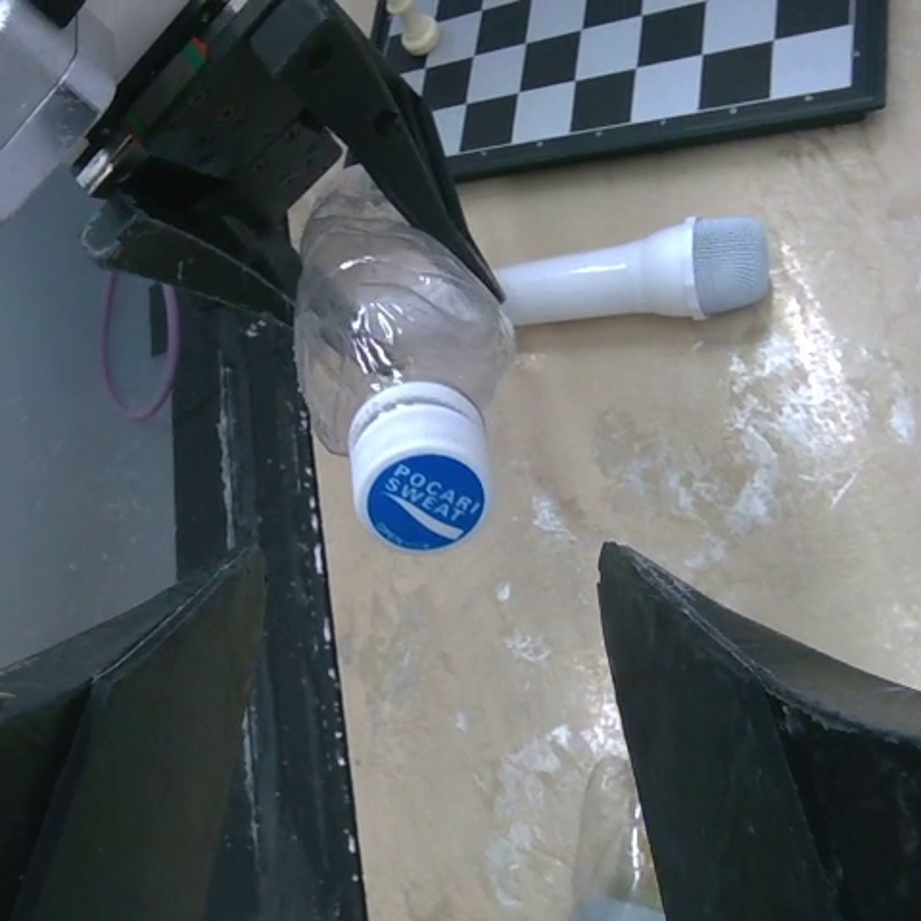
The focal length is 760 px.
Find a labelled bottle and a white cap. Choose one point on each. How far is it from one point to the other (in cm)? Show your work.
Labelled bottle: pixel (405, 340), depth ≈ 17.6 cm
White cap: pixel (423, 480), depth ≈ 15.6 cm
Difference in the image plane ≈ 3.3 cm
Depth difference = 17.6 − 15.6 = 2.0 cm
Distance = √(difference in the image plane² + depth difference²) = √(3.3² + 2.0²) = 3.9 cm
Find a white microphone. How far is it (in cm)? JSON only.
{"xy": [703, 267], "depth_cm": 34.8}
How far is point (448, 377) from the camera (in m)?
0.17
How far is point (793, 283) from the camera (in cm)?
37.2
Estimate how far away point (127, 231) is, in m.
0.20
